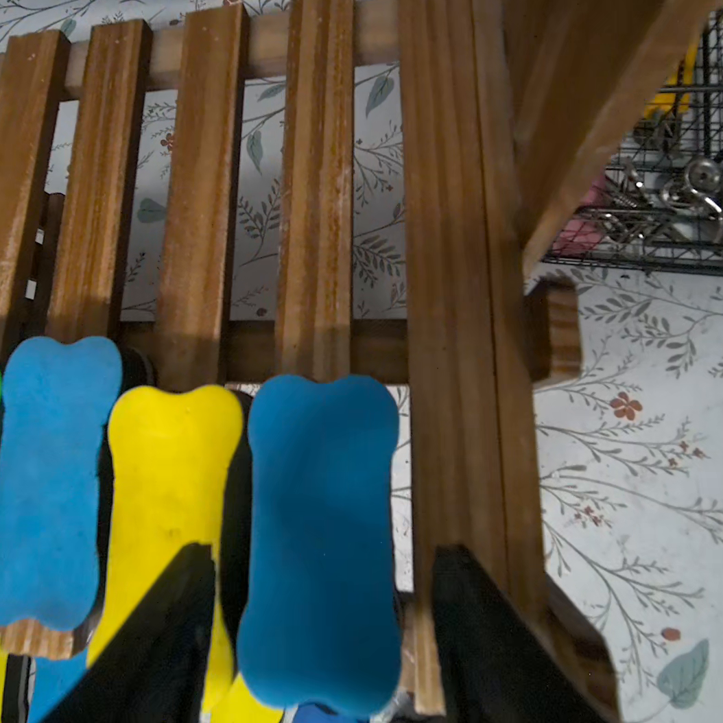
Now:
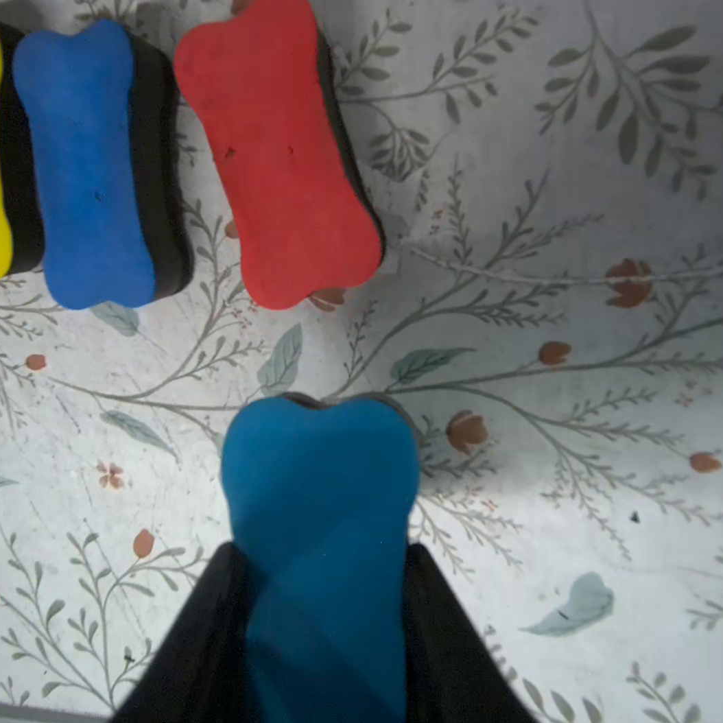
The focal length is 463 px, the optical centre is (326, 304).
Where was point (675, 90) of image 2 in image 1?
out of view
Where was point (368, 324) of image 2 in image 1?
out of view
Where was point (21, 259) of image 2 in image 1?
out of view
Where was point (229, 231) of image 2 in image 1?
out of view
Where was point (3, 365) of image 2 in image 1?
out of view
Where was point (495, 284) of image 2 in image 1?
out of view
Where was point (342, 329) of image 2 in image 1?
out of view
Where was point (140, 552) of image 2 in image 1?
out of view
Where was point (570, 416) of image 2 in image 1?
out of view
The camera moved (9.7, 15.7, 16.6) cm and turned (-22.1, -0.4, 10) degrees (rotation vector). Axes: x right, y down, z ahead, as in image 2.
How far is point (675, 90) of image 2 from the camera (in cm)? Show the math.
In image 1: out of view, so can't triangulate
Depth ≈ 11.5 cm
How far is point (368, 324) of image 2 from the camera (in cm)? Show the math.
In image 1: out of view, so can't triangulate
Depth ≈ 13.8 cm
